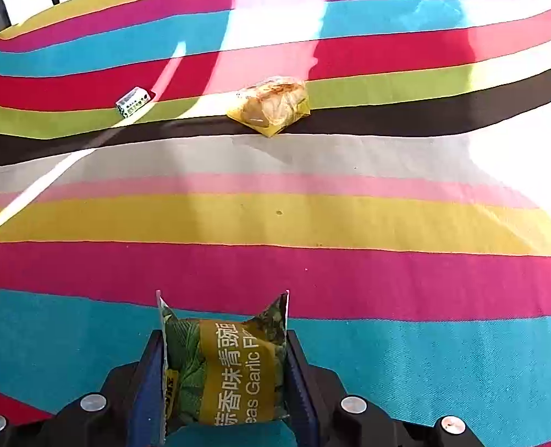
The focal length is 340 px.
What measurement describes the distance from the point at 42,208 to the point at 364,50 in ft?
1.153

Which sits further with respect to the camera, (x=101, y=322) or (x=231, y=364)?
(x=101, y=322)

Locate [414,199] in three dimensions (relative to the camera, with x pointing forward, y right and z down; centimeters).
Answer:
(20.6, 9.0, -1.7)

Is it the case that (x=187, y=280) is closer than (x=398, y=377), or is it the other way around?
(x=398, y=377)

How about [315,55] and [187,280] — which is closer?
[187,280]

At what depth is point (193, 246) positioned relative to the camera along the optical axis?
182 mm

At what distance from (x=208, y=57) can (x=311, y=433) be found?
0.393 meters

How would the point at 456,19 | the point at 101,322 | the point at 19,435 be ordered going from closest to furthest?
the point at 19,435, the point at 101,322, the point at 456,19

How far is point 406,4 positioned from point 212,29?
242mm

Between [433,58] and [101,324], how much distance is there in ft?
1.221

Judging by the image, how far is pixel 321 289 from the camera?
0.157 meters

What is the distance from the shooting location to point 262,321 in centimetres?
11.5

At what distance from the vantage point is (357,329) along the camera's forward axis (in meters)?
0.140

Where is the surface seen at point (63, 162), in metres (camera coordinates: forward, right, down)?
(0.279, -0.202, -0.064)

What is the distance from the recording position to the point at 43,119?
0.339 meters

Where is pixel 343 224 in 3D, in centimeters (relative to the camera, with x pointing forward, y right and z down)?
(19.0, 3.9, 0.0)

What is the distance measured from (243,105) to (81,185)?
0.494ft

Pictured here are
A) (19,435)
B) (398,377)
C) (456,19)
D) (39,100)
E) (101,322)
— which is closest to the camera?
(19,435)

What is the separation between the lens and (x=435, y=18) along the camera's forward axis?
0.320m

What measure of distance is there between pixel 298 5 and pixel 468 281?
36.0 cm

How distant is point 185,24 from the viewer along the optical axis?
361 millimetres

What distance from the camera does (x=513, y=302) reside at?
144 millimetres

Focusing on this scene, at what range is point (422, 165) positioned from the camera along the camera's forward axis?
23.5cm
